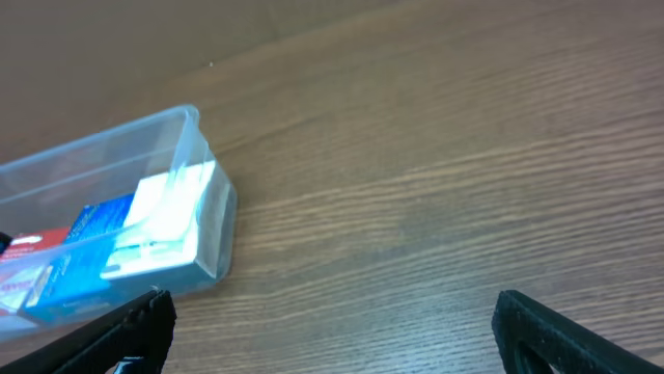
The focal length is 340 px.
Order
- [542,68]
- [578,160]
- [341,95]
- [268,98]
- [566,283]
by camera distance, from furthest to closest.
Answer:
[268,98] > [341,95] > [542,68] > [578,160] > [566,283]

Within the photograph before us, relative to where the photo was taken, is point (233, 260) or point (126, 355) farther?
point (233, 260)

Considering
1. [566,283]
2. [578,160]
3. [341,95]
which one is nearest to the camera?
[566,283]

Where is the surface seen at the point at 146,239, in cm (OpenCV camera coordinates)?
(-14.7, 4.3, 27.0)

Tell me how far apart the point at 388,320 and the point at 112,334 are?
0.183 m

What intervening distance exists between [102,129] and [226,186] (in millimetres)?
365

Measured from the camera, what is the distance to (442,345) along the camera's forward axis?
0.203 meters

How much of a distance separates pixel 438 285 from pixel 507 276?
0.044m

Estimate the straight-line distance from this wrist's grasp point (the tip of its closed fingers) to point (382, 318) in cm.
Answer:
14.5

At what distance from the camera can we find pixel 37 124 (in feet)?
2.145

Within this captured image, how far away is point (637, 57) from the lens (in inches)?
12.36

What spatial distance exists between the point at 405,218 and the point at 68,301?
285mm

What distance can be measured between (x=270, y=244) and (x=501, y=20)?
0.398 meters

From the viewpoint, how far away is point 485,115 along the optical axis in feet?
1.051

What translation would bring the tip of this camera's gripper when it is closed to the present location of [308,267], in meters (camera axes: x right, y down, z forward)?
(-0.016, 0.030, 0.172)

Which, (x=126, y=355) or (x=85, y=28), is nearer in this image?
(x=126, y=355)

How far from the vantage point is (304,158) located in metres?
0.355

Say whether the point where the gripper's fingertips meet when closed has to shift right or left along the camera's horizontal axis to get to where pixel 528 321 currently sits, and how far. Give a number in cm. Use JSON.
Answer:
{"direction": "right", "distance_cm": 4.6}

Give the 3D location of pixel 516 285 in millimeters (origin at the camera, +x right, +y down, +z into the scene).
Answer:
(120, 64, 214)

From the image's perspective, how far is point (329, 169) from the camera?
333 mm

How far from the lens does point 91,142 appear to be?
0.305m

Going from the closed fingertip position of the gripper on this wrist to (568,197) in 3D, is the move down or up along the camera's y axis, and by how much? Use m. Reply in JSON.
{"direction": "up", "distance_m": 0.026}

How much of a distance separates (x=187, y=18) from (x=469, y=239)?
21.88 inches

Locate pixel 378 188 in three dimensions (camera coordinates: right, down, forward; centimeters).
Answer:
(4.4, 0.3, 29.9)

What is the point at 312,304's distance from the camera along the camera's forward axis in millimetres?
245

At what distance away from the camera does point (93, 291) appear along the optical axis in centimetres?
26.8

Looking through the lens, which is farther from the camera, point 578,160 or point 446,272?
point 578,160
